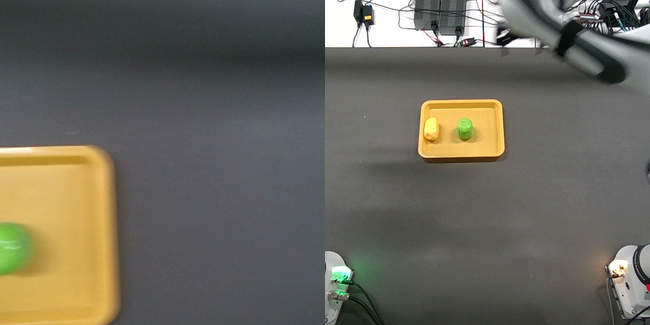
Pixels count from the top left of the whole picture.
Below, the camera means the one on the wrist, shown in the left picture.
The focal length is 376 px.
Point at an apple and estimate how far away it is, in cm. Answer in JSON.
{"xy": [3, 248], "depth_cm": 51.1}
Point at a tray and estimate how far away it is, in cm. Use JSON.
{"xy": [75, 202], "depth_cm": 55.9}
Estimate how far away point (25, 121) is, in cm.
54.7
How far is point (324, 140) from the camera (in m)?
0.587
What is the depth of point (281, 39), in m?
0.572
